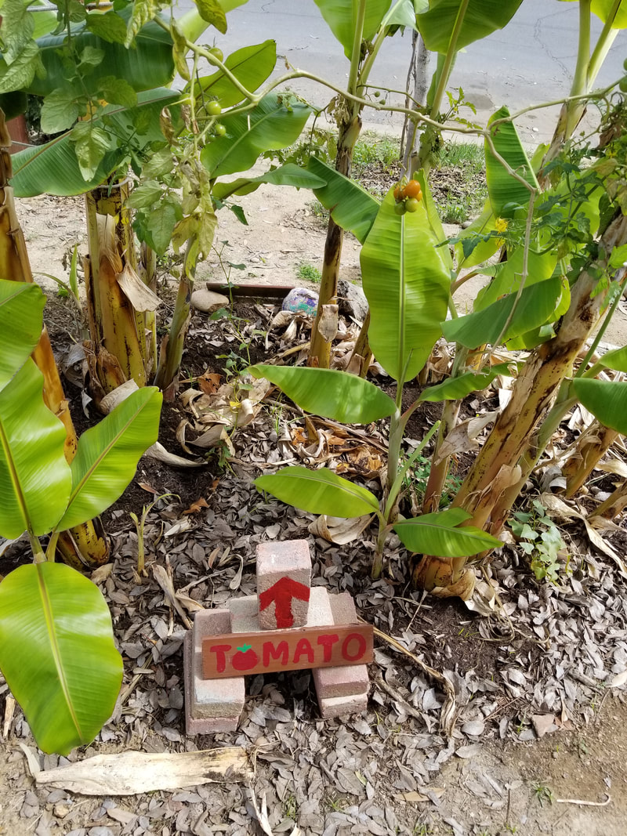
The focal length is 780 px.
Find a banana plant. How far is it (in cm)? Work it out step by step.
Position in the image: (359, 400)
Edges: (372, 574), (392, 190)
Size in the image = sqrt((392 - 372)^2 + (574 - 190)^2) = 385 px
Real size ≈ 84.4 cm
Distance from the camera = focal length * real size / size in the image = 780 * 84.4 / 385 = 171.0 cm
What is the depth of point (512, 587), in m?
2.075
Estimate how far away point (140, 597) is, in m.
1.958
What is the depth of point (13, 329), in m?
1.440
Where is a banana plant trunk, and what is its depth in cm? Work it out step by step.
Position in the image: (334, 252)
Edges: (318, 365), (351, 107)
Size in the image = sqrt((351 - 318)^2 + (365 - 107)^2) = 260 px
Real size ≈ 75.7 cm
Distance from the camera = focal length * real size / size in the image = 780 * 75.7 / 260 = 227.1 cm
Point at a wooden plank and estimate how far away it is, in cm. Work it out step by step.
Position in the image: (286, 650)
Edges: (202, 657), (371, 642)
Size in the image = sqrt((371 - 202)^2 + (657 - 642)^2) = 170 px
Real size ≈ 37.3 cm
Distance from the camera = focal length * real size / size in the image = 780 * 37.3 / 170 = 171.1 cm
